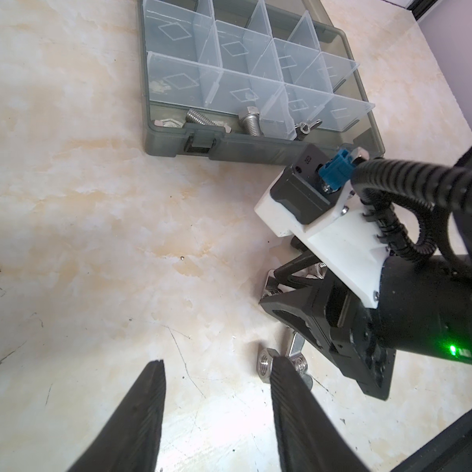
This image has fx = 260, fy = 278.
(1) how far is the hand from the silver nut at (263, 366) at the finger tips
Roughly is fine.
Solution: 17 cm
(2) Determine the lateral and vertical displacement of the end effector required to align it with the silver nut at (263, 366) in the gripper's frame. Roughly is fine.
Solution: right by 5 cm, then down by 13 cm
